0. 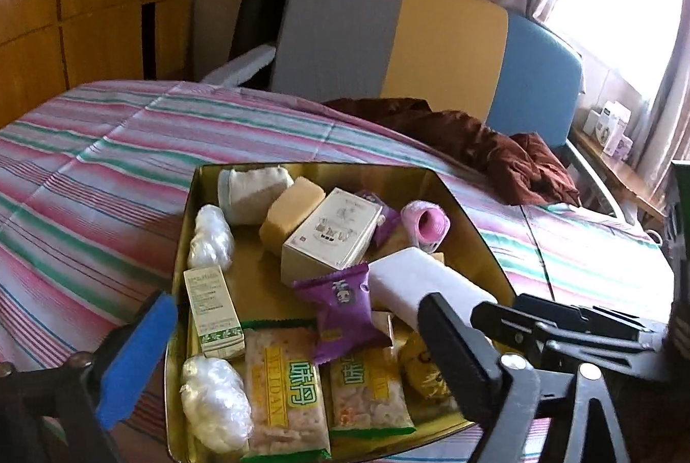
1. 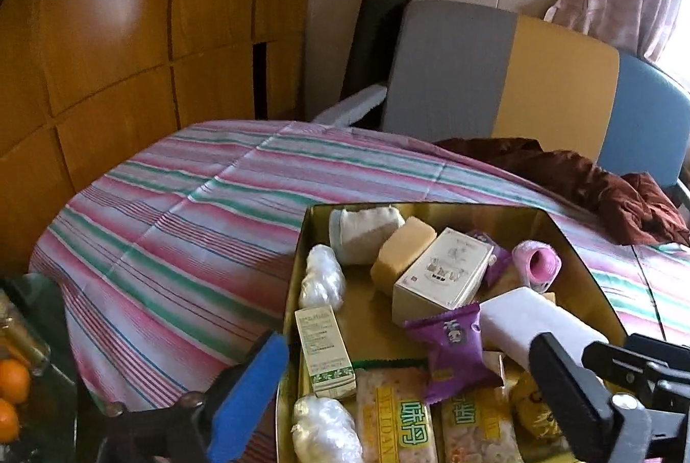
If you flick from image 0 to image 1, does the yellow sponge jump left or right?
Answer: right
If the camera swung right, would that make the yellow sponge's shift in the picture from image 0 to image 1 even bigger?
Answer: no
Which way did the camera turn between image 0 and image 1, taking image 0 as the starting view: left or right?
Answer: left
